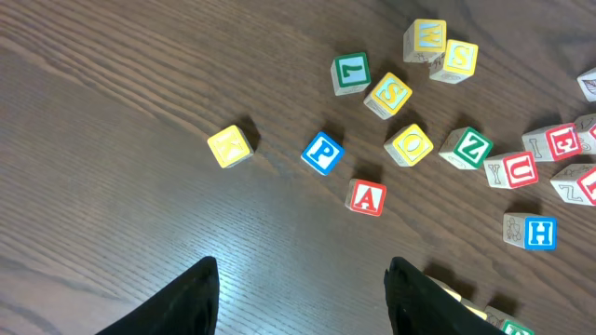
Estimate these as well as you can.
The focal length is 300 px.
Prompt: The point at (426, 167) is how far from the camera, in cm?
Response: 31.0

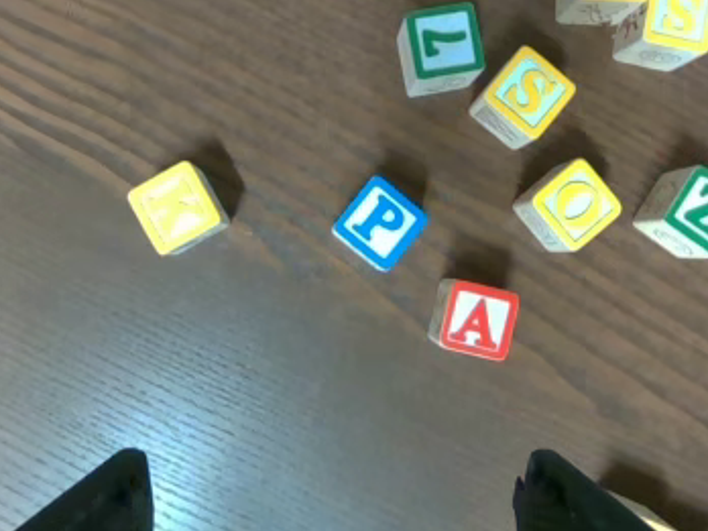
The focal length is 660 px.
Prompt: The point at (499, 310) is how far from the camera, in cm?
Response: 28.2

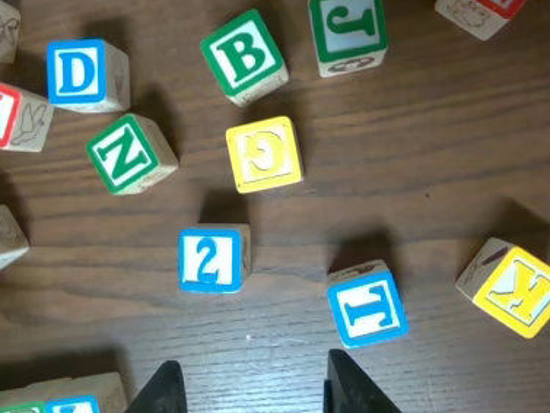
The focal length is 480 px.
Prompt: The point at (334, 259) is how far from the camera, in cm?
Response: 24.4

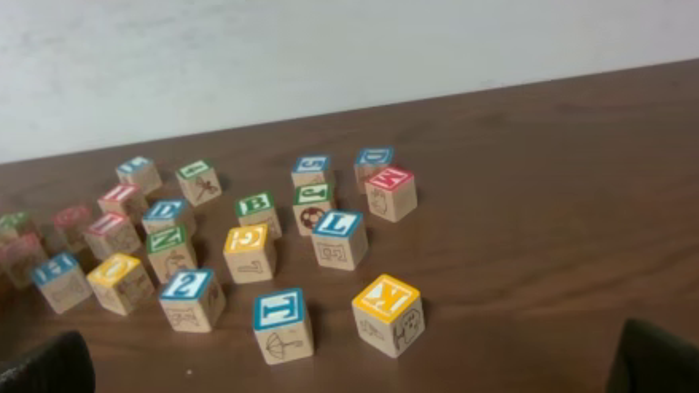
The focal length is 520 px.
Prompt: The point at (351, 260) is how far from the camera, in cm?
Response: 36.7

